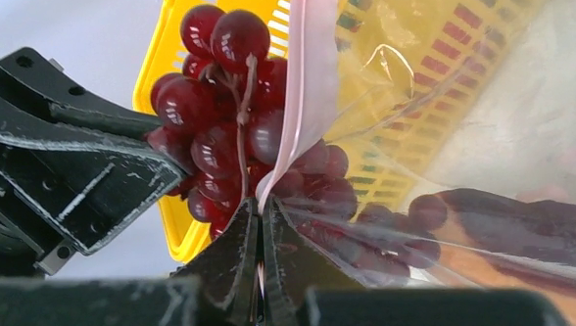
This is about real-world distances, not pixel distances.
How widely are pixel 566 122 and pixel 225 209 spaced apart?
0.935ft

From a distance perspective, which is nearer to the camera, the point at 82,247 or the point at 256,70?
the point at 256,70

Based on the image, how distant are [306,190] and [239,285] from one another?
0.332ft

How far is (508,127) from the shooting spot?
0.339 meters

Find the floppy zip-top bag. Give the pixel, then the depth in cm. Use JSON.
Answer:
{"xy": [476, 62], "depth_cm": 33.5}

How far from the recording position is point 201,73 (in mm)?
175

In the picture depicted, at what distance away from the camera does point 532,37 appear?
34.4 cm

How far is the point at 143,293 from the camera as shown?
3.2 cm

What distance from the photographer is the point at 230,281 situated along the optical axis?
0.075m

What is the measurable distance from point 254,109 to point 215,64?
1.01 inches

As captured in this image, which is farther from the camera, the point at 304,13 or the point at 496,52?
the point at 496,52

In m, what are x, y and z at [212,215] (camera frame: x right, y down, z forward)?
(-0.032, 0.021, 0.173)

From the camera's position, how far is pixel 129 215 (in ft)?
0.617

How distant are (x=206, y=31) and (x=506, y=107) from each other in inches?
10.53

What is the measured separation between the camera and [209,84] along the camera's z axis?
17.4 centimetres

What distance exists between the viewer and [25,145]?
0.175 meters

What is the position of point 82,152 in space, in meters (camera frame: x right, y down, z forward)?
(-0.091, -0.005, 0.181)

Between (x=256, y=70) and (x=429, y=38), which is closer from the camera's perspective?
(x=256, y=70)
